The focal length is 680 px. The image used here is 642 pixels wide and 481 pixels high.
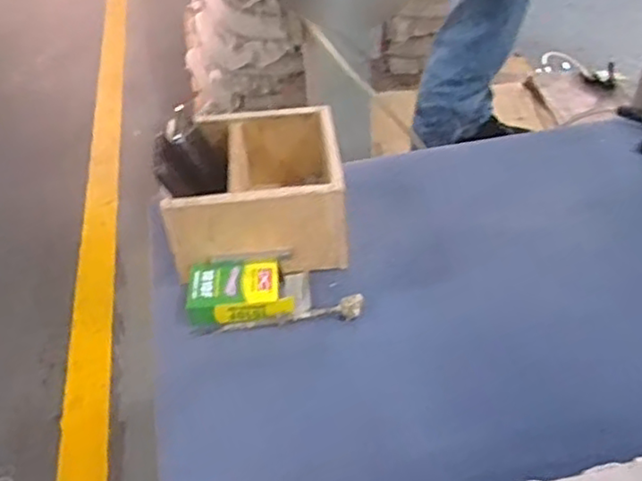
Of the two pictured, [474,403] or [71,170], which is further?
[71,170]

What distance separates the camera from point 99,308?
1.895 m

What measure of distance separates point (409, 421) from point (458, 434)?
6.1 cm

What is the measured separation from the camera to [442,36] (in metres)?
1.399

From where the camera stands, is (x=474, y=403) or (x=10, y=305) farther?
(x=10, y=305)

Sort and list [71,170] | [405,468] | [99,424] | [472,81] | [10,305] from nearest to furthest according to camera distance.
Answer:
[405,468]
[472,81]
[99,424]
[10,305]
[71,170]

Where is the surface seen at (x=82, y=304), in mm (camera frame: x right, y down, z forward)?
(-676, 181, 1925)

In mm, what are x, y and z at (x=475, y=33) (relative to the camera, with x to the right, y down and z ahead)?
(311, -418, 1370)

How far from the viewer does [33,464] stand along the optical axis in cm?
156.3

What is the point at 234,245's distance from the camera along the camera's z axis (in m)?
0.843

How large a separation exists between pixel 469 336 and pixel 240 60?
62.70 inches

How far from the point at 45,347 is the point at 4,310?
173 millimetres

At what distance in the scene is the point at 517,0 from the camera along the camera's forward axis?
4.385 feet

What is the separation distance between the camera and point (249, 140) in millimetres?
936

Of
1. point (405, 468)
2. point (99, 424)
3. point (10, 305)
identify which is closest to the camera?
point (405, 468)

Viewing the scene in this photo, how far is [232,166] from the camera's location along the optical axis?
872 millimetres

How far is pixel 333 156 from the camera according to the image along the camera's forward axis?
33.15 inches

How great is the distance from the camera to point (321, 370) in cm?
79.1

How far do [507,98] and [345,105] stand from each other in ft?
2.154

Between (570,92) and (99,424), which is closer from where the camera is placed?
(99,424)

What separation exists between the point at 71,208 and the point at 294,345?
1754 mm

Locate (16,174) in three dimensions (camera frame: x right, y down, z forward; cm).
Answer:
(-108.1, -23.3, 241.1)

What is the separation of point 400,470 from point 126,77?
2.413 metres
